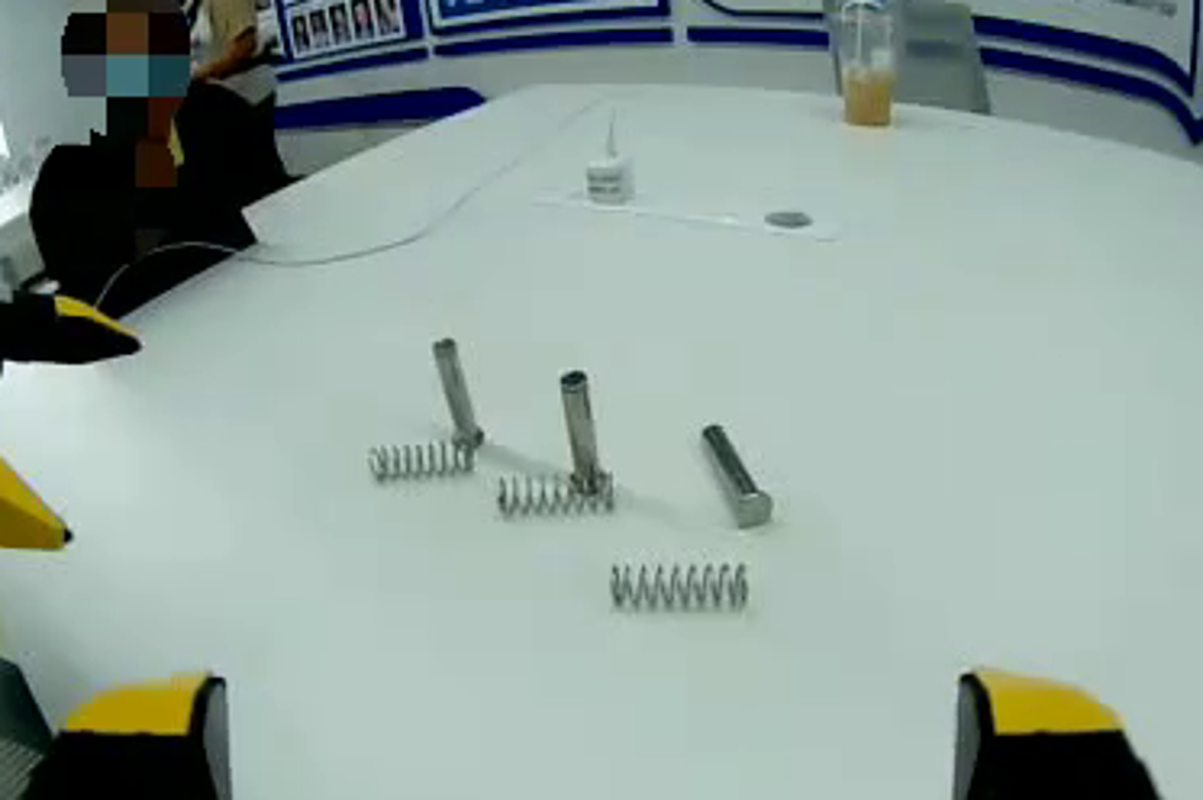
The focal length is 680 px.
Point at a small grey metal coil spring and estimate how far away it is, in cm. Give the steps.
Location: (688, 585)
Endpoints: (611, 588), (746, 588)
Size in the image = 746 - 611 = 135 px
Actual size: about 5.1 cm
Distance = focal length * actual size / size in the image = 680 * 5.1 / 135 = 25.7 cm
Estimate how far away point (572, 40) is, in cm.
246.4
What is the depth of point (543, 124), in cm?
95.6
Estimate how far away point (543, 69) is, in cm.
261.3
